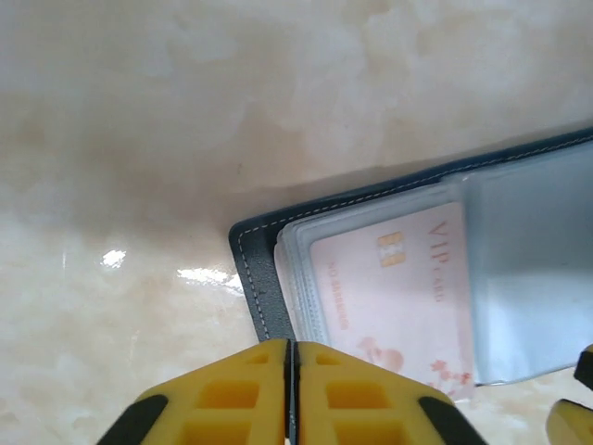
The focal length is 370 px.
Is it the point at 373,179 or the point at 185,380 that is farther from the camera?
the point at 373,179

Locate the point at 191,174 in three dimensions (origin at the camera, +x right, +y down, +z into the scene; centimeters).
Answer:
(-3.2, -1.7, 11.9)

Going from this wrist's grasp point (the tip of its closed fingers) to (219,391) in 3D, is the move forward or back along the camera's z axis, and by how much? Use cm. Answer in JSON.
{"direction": "back", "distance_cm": 2.2}

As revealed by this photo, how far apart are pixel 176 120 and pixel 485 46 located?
4.10 inches

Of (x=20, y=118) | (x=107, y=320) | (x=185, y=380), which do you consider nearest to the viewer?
(x=185, y=380)

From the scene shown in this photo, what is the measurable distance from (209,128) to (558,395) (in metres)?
0.203

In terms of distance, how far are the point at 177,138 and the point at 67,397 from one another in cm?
10.7

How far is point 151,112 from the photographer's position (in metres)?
0.111

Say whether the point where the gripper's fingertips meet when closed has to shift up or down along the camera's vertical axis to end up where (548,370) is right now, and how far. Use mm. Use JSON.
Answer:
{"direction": "down", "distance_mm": 30}

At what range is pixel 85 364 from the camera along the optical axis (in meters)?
0.134

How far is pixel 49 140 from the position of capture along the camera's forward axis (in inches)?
4.31

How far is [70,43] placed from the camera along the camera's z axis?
0.336ft

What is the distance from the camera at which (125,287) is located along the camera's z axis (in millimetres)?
127

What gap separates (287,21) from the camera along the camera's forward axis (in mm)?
109

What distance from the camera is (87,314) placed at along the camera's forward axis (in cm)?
12.8

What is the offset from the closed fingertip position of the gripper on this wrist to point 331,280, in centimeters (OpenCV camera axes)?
(1.3, -1.6, 3.0)

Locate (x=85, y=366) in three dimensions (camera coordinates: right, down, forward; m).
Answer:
(-0.076, 0.052, 0.134)

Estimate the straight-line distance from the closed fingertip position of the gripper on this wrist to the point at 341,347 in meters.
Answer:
0.043

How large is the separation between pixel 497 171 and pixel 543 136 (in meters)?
0.025

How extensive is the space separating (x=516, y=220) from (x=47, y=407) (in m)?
0.192

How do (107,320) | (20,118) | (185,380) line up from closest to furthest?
1. (185,380)
2. (20,118)
3. (107,320)

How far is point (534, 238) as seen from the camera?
14.0 centimetres

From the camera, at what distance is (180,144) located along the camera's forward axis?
11.5 centimetres

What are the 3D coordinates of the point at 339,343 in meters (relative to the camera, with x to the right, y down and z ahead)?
(0.018, 0.042, 0.131)

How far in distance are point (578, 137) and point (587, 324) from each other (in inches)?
3.19

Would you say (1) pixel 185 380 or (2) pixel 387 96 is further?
(2) pixel 387 96
